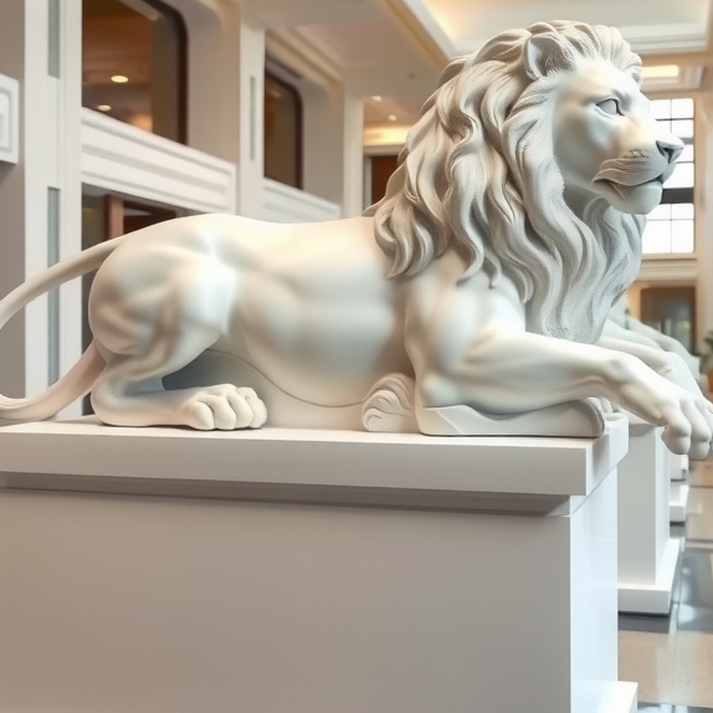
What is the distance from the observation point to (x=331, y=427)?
2.59 m

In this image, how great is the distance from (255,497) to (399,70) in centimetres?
1326

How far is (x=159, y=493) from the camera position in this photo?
2462 mm

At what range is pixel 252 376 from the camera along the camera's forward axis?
2.68 meters

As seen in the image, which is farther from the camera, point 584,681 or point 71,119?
point 71,119

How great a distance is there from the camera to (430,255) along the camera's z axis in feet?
8.04

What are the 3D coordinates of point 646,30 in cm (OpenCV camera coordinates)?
(375, -422, 1460)

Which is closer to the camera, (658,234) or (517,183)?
(517,183)

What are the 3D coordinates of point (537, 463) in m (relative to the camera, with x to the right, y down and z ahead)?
(0.34, 0.20, 2.15)

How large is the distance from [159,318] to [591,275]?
3.23ft

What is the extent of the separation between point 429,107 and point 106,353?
96 cm

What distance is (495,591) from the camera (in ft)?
7.33

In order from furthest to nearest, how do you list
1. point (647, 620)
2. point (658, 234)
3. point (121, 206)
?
1. point (658, 234)
2. point (121, 206)
3. point (647, 620)

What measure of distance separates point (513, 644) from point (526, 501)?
28cm

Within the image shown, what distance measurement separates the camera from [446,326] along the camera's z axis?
7.76 feet

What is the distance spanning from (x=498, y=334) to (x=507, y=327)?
4 cm

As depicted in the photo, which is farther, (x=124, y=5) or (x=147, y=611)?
(x=124, y=5)

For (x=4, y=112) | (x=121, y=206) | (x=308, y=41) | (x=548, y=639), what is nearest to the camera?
(x=548, y=639)

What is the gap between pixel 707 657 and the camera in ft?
12.0

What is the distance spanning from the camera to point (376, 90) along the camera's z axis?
1519 cm

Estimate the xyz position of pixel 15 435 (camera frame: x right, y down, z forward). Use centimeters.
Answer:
(-76, 18, 253)

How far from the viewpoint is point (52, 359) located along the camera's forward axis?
719 cm

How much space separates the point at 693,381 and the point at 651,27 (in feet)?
38.1
